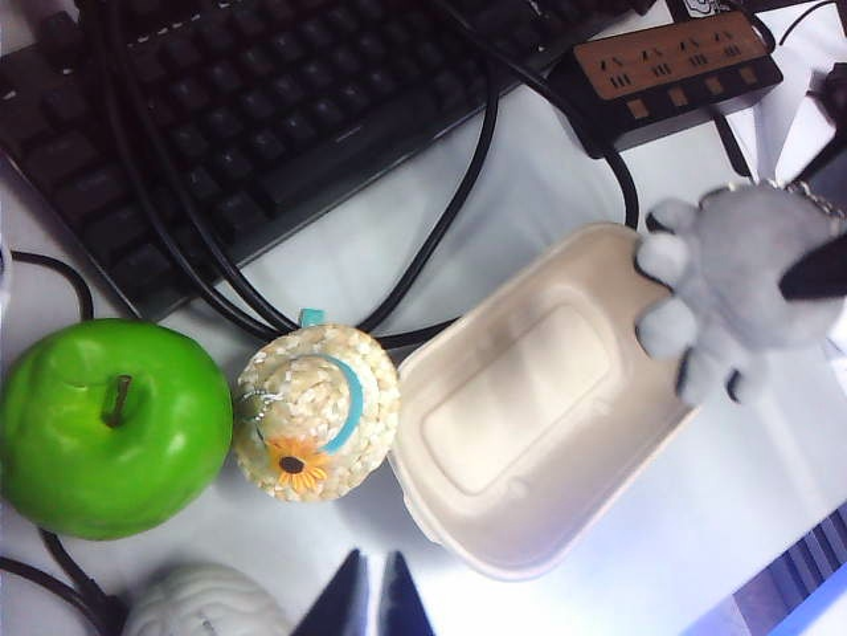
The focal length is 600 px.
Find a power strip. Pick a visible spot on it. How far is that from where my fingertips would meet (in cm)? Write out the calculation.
Where the fingertips would meet: pixel (376, 560), depth ≈ 9.5 cm
Power strip: pixel (649, 85), depth ≈ 41.7 cm
Ahead = object depth - fingertip depth = 41.7 - 9.5 = 32.2 cm
Right of the fingertips ≈ 15.7 cm
Down from the fingertips ≈ -20.0 cm
Total distance = √(ahead² + right² + down²) = √(32.2² + 15.7² + (-20.0)²) = 41.0 cm
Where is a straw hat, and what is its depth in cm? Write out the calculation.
Pixel: (319, 394)
Opposite edges: (316, 325), (316, 500)
Size in the image = 500 - 325 = 175 px
True size ≈ 7.4 cm
Distance = focal length × true size / size in the image = 600 × 7.4 / 175 = 25.4 cm
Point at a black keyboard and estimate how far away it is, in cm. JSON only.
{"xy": [286, 102], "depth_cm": 29.9}
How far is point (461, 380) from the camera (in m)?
0.32
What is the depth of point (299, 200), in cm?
29.3
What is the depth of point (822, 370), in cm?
43.8
